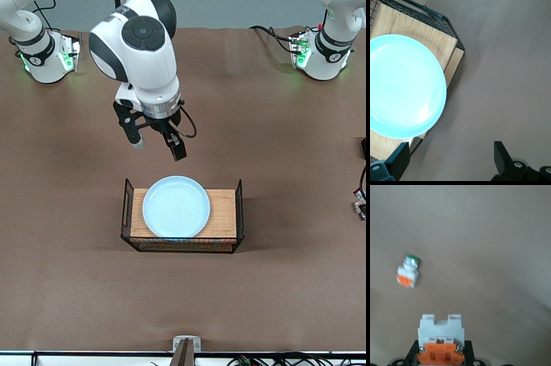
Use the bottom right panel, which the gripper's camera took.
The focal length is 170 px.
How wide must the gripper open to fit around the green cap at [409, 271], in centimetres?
4.5 centimetres
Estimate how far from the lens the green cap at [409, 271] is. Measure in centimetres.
35.3 centimetres
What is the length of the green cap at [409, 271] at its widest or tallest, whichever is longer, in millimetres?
67 millimetres
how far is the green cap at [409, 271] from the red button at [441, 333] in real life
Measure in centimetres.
24.7 centimetres
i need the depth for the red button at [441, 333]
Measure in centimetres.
13.3 centimetres
